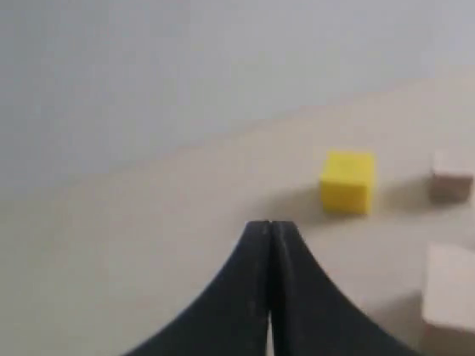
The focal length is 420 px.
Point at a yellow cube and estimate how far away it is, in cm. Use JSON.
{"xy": [346, 181], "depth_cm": 50.0}
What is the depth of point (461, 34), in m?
0.77
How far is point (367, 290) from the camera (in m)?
0.44
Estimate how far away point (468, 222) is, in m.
0.49
